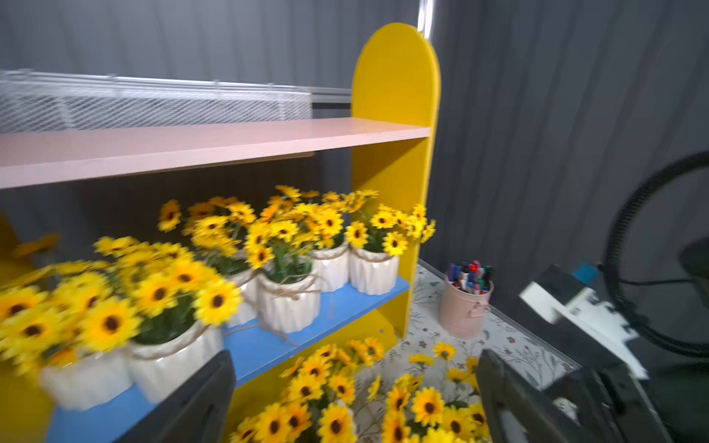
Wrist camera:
Prompt: On which side, left or right, of the fingers is the floor pot seen at (x=372, y=266)? Answer in a sentence.
Response: For the floor pot seen at (x=372, y=266), it's right.

Prompt: Find how much the sunflower pot seen at (x=163, y=365) is above or below the end effector axis, per the wrist camera. Measure in mm. A rough figure will do. Answer in a sentence.
Response: Jog 157 millimetres down.

Prompt: In which lateral direction, left or right, does the blue board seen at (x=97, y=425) sit relative to the gripper? Tell me briefly.
Response: My answer: left.

